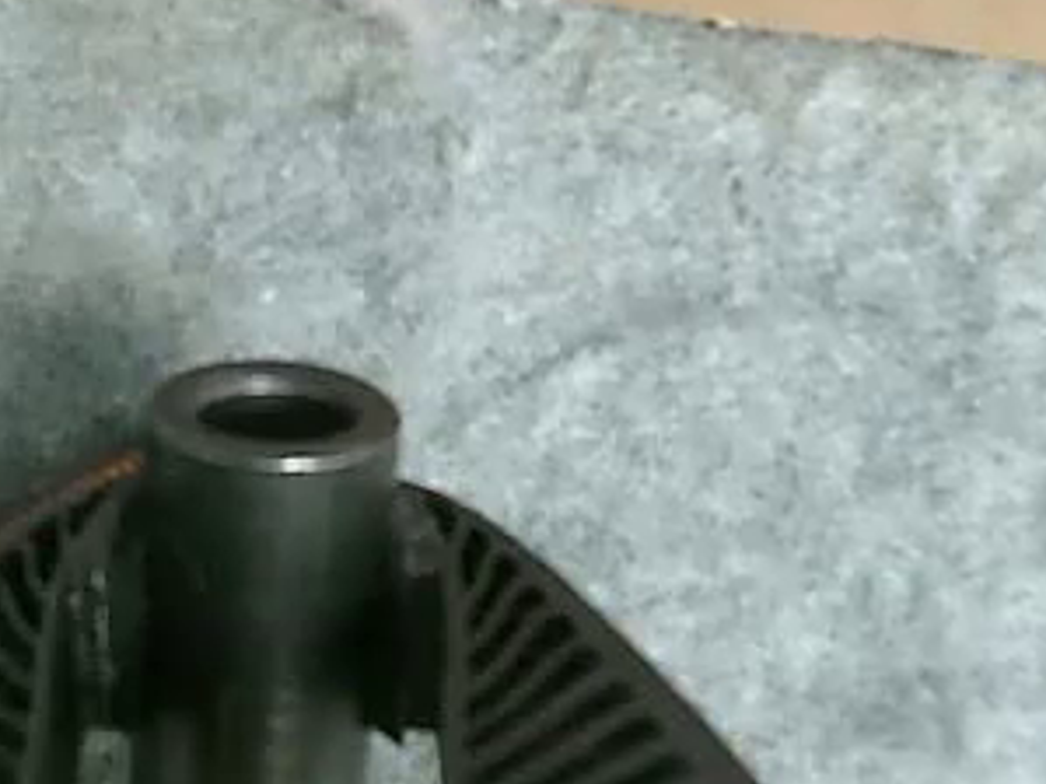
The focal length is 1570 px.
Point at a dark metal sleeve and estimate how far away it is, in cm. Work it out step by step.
Pixel: (264, 505)
Opposite edges: (146, 618), (380, 632)
Size in pixels = √((380 - 146)² + (632 - 618)²) = 234 px
Actual size ≈ 1.8 cm
Depth = focal length × actual size / size in pixels = 1570 × 1.8 / 234 = 12.1 cm
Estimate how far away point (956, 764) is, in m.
0.15
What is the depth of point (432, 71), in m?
0.17
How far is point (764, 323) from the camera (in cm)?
16.2
